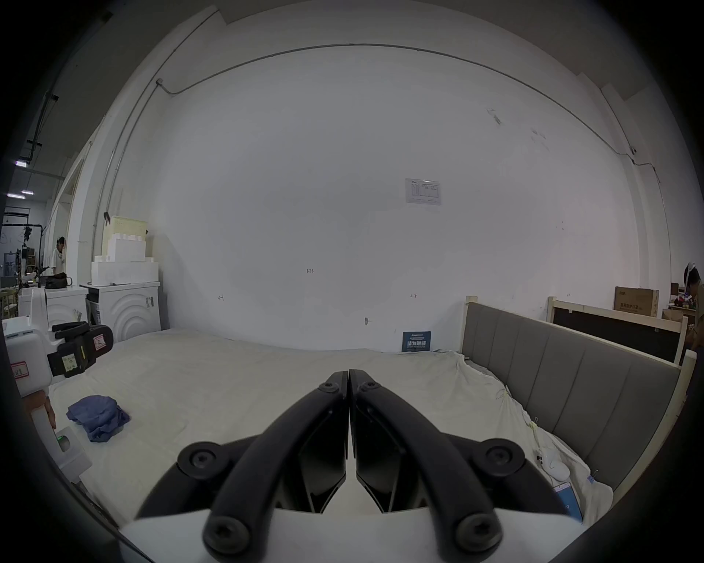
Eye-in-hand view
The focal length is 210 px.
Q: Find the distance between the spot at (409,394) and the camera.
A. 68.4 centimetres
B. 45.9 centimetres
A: A
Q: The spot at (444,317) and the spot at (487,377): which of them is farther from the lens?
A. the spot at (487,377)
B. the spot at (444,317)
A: B
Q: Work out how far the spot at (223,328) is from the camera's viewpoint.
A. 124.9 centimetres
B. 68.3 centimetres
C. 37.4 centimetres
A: A
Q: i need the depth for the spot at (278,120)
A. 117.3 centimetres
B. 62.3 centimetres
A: A
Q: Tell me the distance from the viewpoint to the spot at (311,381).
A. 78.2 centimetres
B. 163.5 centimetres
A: A
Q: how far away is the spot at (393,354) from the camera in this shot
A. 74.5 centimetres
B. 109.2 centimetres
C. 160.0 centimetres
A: B
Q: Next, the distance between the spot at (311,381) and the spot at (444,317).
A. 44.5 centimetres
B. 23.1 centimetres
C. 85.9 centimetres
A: C
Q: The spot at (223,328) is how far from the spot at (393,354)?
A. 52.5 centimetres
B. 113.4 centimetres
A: B
